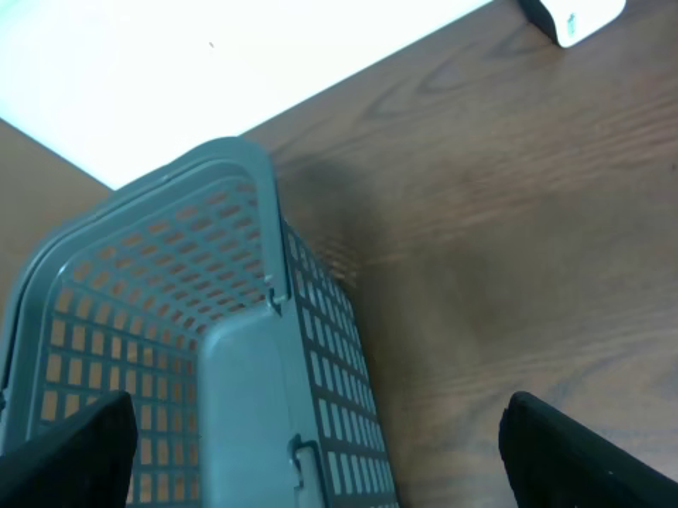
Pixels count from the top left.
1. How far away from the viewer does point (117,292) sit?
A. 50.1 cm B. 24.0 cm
A
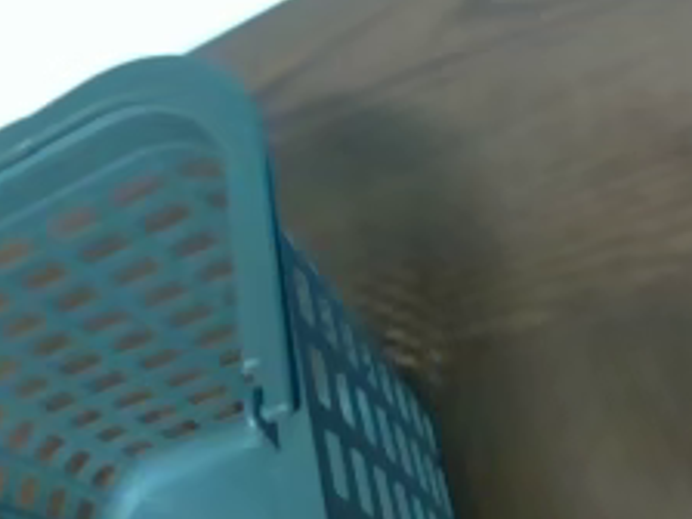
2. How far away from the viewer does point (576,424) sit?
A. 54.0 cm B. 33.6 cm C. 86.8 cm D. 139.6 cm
A
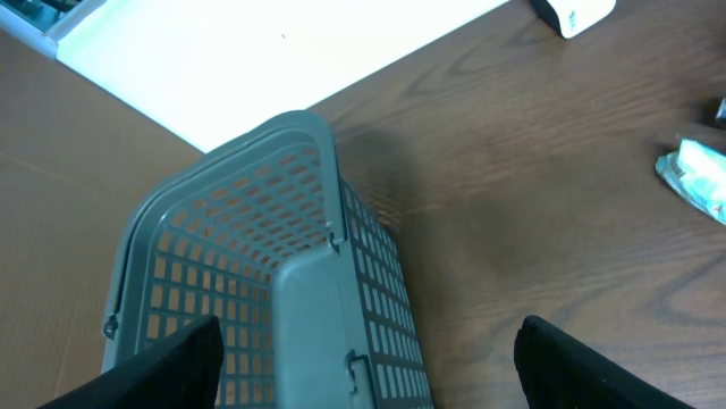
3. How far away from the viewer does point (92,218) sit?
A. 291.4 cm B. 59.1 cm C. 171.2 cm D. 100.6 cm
B
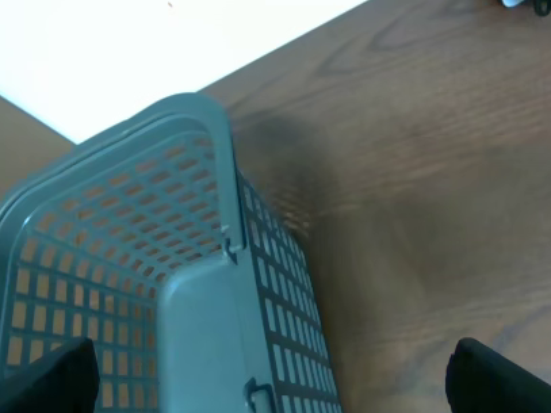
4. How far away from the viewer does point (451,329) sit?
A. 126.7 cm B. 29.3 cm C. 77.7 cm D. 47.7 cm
D
